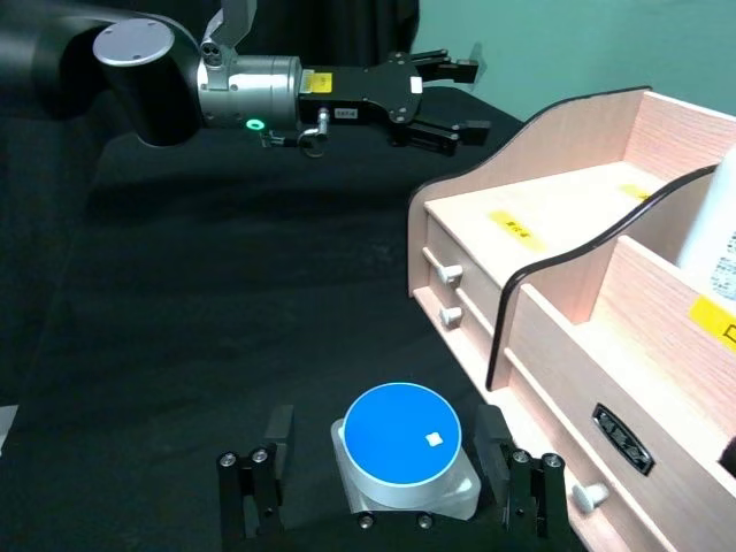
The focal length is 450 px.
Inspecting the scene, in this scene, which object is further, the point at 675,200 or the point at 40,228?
the point at 40,228

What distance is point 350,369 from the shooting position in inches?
11.94

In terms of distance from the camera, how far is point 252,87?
1.119 ft

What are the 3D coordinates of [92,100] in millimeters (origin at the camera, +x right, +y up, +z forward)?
(-229, 148, 378)

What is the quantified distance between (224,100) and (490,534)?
0.337m

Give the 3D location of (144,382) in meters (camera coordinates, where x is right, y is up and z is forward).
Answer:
(-0.149, -0.072, 0.303)

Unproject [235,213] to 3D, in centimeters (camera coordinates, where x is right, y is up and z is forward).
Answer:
(-13.8, 6.7, 48.2)

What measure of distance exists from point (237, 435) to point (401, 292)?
16.4cm

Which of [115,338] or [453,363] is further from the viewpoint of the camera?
[115,338]

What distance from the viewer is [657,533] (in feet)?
0.574

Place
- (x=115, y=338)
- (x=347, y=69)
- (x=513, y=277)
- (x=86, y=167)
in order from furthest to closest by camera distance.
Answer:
(x=86, y=167), (x=347, y=69), (x=115, y=338), (x=513, y=277)

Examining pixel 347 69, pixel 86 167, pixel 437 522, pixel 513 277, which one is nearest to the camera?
pixel 437 522

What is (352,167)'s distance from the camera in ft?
1.835

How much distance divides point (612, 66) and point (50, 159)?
85.4 cm

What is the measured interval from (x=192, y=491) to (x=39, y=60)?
12.79 inches

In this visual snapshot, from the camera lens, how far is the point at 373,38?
90.4 cm

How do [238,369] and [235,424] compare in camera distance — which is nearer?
[235,424]

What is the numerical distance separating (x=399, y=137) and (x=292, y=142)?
0.105 meters

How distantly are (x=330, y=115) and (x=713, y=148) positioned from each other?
262 mm

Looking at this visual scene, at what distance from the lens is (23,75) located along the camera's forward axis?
33.2 cm

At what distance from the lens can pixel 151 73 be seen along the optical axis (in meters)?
0.325

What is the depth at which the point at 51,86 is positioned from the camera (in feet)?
1.112

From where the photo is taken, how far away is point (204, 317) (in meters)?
0.352
